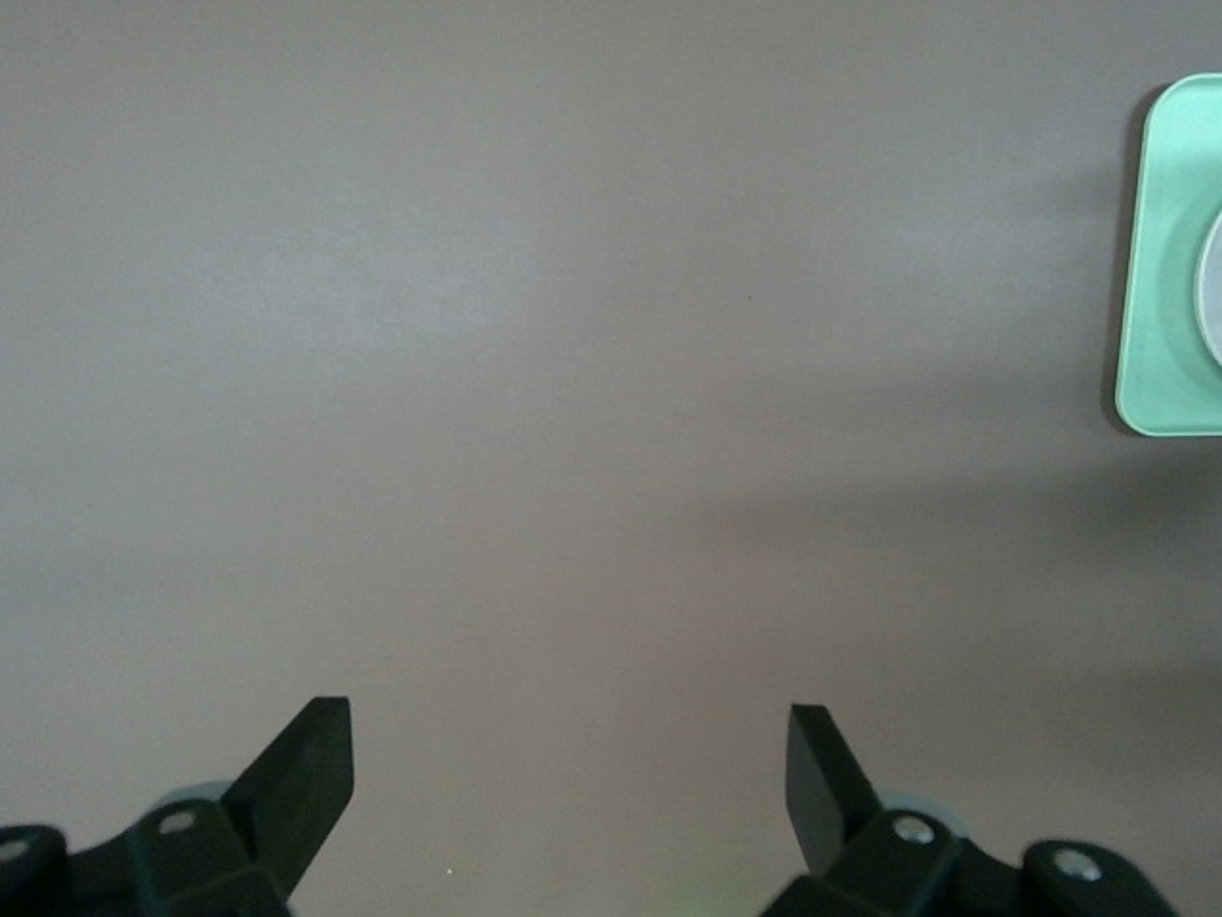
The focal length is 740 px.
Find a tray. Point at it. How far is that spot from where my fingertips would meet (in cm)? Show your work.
Where the fingertips would meet: at (570, 746), depth ≈ 16.4 cm
Tray: at (1161, 287), depth ≈ 57.0 cm
Forward = object depth - fingertip depth = 57.0 - 16.4 = 40.6 cm
Right of the fingertips ≈ 43.4 cm
Down from the fingertips ≈ -20.1 cm
Straight-line distance = sqrt(forward^2 + right^2 + down^2) = sqrt(40.6^2 + 43.4^2 + (-20.1)^2) = 62.7 cm
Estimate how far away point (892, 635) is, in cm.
61.9
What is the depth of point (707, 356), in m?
0.581
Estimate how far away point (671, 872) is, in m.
0.654
